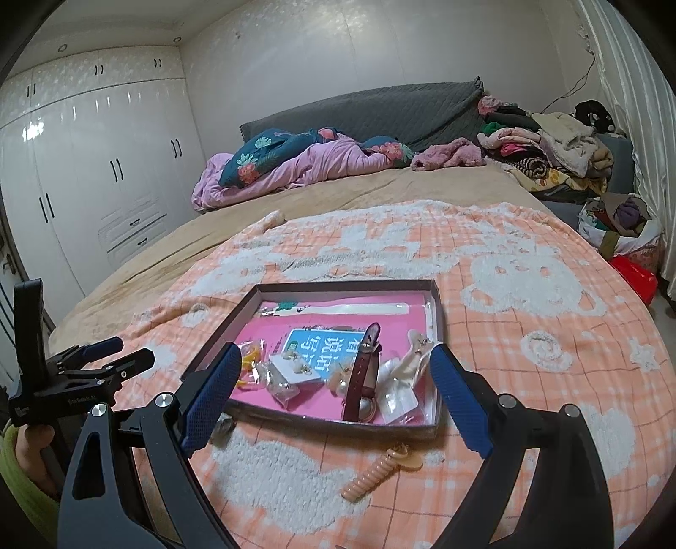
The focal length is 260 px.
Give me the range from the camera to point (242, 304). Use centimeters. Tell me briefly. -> The camera is 41.4 cm from point (242, 304).
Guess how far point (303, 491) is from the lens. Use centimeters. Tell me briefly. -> The depth is 18.1 cm.
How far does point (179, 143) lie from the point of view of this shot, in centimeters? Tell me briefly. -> The camera is 220.6 cm from point (179, 143).
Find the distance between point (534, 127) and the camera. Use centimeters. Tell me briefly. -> It's roughly 109.0 cm from the lens.
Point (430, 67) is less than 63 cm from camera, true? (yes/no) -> no
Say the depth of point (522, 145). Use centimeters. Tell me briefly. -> About 106.9 cm from the camera.
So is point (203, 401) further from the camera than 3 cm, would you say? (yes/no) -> yes
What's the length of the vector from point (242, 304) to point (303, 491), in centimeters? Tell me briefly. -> ~30.8 cm
